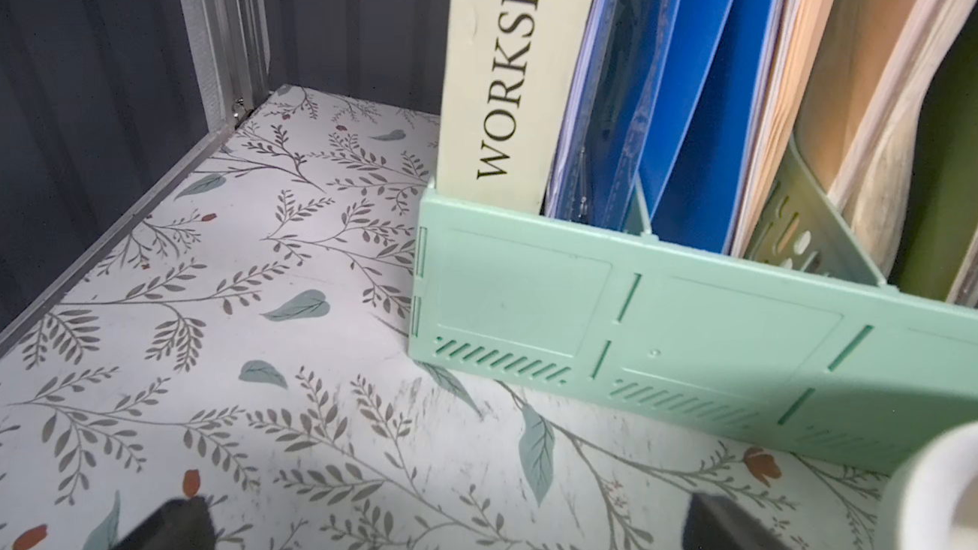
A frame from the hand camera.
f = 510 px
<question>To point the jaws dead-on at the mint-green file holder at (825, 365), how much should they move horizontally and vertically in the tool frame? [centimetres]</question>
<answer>It's 14.6 centimetres right and 4.0 centimetres down in the gripper's frame.</answer>
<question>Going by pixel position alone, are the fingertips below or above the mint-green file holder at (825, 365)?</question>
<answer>In the frame, the fingertips are below the mint-green file holder at (825, 365).</answer>
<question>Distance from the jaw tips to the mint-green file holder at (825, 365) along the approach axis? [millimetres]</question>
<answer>Roughly 87 millimetres ahead of the tips.</answer>
